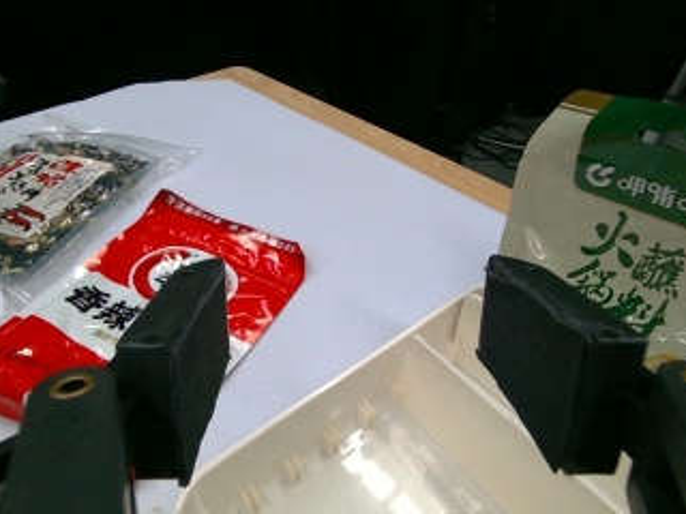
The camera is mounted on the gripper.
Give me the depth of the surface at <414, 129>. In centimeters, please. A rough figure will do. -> About 171 centimeters.
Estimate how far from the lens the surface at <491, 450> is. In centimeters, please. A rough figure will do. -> About 22 centimeters.
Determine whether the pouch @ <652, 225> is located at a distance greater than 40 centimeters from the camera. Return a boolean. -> False
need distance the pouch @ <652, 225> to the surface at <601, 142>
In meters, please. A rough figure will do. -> About 0.04 meters.
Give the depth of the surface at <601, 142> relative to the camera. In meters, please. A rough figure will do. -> About 0.21 meters.
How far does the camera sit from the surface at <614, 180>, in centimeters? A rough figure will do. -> About 22 centimeters.
